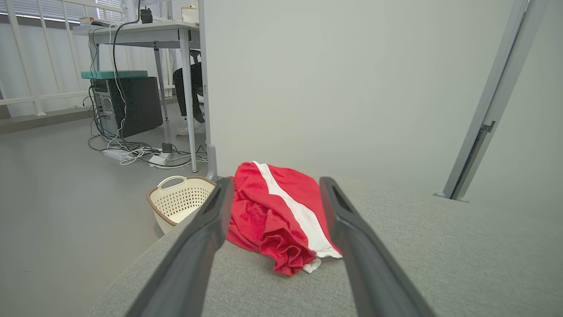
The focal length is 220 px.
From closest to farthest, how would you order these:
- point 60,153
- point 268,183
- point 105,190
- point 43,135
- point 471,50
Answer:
point 268,183, point 471,50, point 105,190, point 60,153, point 43,135

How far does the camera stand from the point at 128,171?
127.8 centimetres

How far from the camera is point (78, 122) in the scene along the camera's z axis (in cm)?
216.5

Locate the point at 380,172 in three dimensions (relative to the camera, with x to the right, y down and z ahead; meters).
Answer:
(0.361, 0.014, 0.794)

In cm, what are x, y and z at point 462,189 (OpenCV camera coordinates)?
(60.5, 6.7, 70.9)

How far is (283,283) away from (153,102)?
2.262 meters

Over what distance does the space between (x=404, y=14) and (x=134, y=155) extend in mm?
1665

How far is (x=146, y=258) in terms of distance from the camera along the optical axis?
28.7 cm

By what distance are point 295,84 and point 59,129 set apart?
2.431 metres

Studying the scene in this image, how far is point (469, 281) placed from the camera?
245 millimetres

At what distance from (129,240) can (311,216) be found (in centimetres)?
80.8

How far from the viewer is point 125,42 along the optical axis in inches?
50.52

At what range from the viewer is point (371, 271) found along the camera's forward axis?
0.202 feet

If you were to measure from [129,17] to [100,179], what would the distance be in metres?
0.965

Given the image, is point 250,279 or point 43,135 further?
point 43,135

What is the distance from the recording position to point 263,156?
0.959 meters

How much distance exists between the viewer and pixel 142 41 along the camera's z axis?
1.227m

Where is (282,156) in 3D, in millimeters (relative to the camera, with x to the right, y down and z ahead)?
(2, -53, 923)

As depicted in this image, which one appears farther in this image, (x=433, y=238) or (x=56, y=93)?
(x=56, y=93)

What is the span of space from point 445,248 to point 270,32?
80.6cm

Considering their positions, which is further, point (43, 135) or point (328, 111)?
point (43, 135)

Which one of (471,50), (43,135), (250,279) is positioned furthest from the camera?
(43,135)

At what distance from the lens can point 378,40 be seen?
65.2cm
